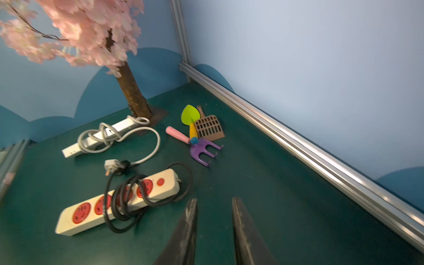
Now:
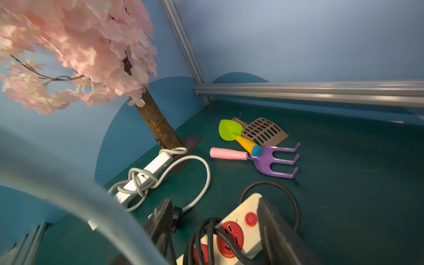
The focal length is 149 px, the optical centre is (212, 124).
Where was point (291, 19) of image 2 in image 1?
[251, 49]
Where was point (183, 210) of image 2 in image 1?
[131, 164]
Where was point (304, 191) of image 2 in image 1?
[207, 176]
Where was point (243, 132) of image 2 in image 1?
[196, 122]
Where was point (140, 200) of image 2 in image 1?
[105, 147]
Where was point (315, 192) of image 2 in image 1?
[212, 179]
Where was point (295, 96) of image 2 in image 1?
[238, 110]
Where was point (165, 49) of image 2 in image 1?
[157, 20]
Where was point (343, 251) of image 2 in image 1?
[203, 211]
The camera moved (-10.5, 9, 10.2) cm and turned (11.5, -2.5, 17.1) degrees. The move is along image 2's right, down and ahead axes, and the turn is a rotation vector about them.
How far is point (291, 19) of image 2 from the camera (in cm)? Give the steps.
Same point in image 1: (251, 49)
Lens distortion: small, but non-square pixels can throw off triangulation
Depth by eye ≈ 34.4 cm
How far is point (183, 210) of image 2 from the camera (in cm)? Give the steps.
Same point in image 1: (131, 164)
Lens distortion: small, but non-square pixels can throw off triangulation
Depth by eye ≈ 31.1 cm
